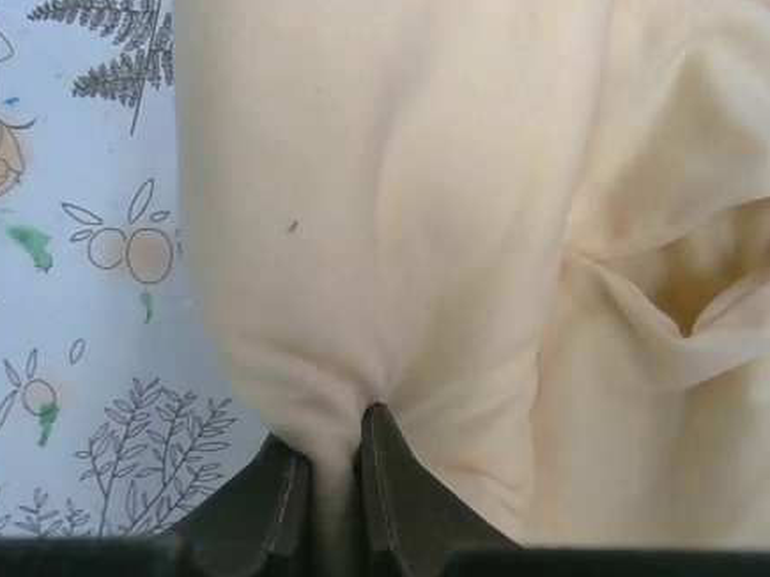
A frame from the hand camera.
end effector to the cloth at pixel <544, 174> axial:
36 mm.
L/R of the cloth at pixel <544, 174> w.r.t. gripper:
Right.
